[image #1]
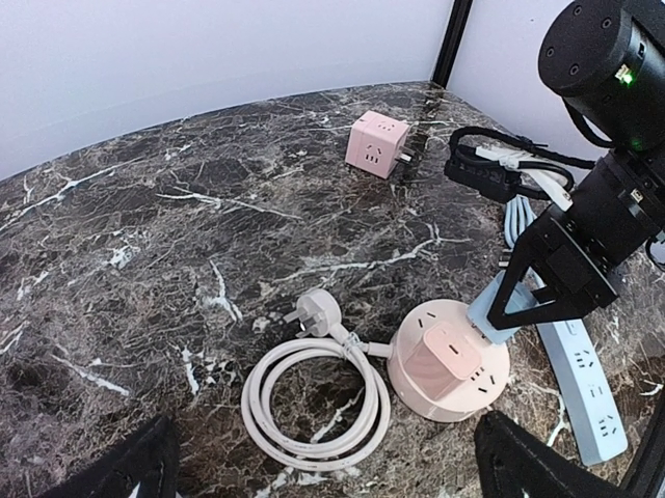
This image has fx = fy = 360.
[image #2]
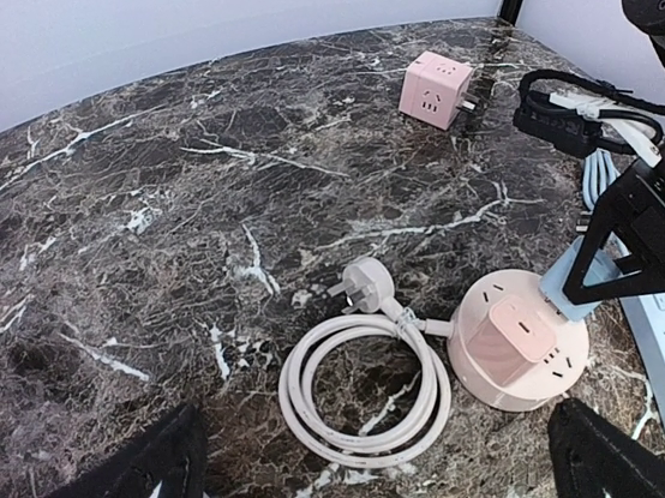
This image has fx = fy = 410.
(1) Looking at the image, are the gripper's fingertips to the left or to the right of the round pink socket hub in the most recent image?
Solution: Left
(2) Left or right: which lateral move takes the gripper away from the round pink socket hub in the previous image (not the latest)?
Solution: Left
